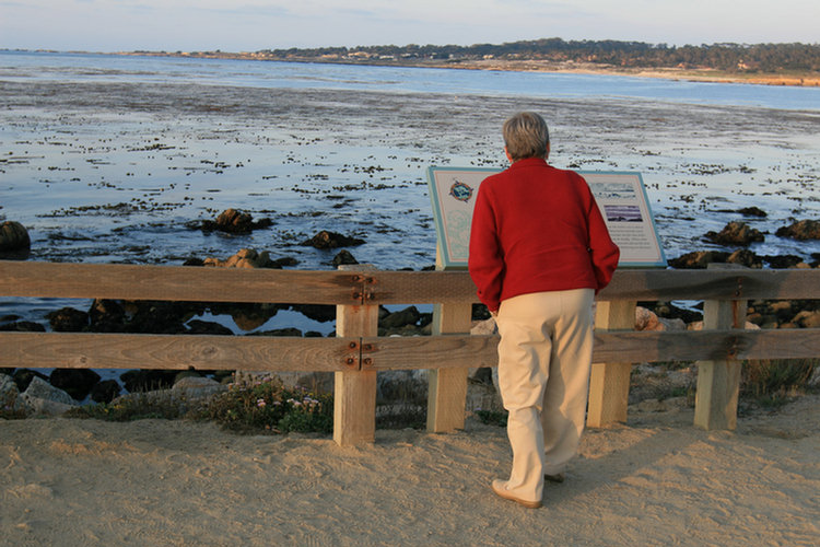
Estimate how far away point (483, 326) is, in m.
9.414
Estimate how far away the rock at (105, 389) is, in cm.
910.9
